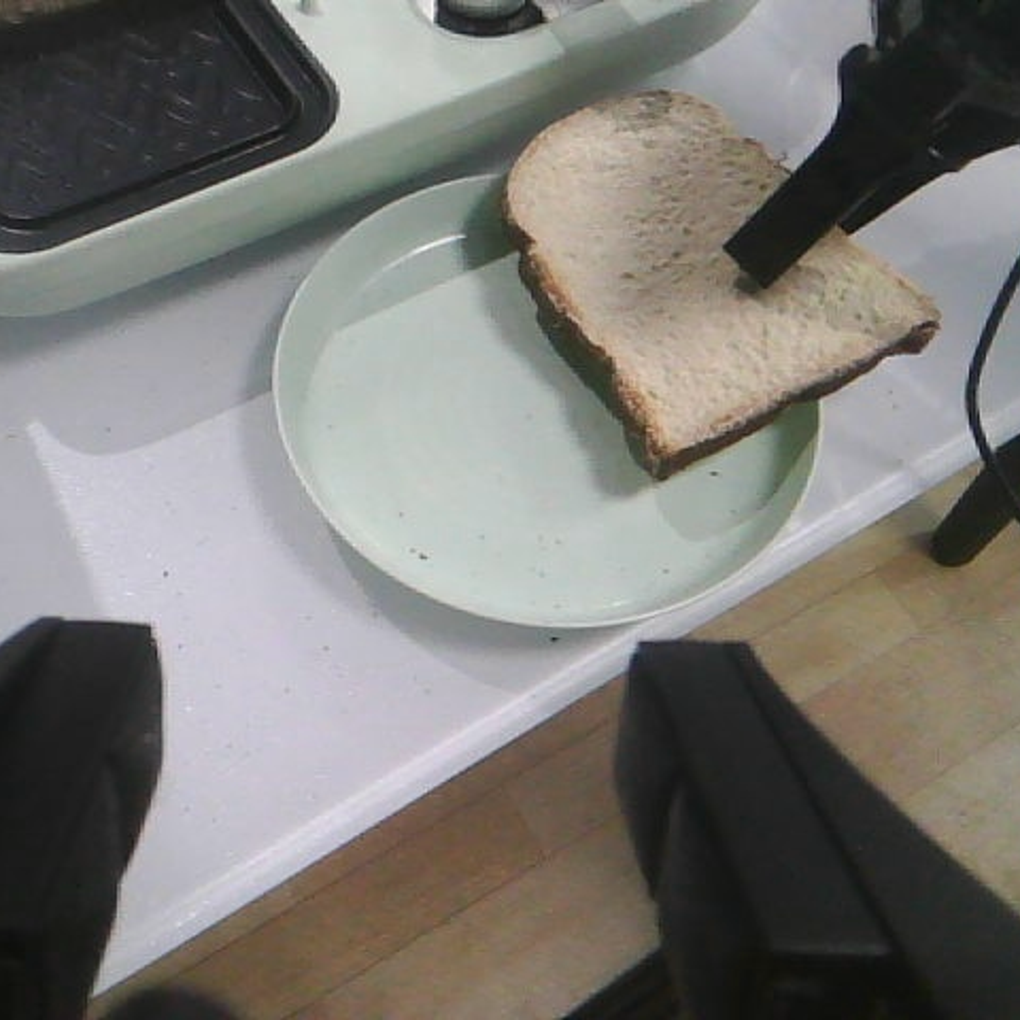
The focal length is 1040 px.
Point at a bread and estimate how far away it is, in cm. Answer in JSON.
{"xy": [627, 196], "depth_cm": 37.8}
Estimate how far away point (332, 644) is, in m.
0.329
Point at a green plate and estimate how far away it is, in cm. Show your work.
Position in the image: (445, 436)
Opposite edges: (307, 278), (725, 578)
Apparent size = √((725 - 307)² + (578 - 278)²) = 515 px
Real size ≈ 17.5 cm
Depth = focal length × real size / apparent size = 1040 × 17.5 / 515 = 35.3 cm
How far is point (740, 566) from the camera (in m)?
0.328
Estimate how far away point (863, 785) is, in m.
0.086
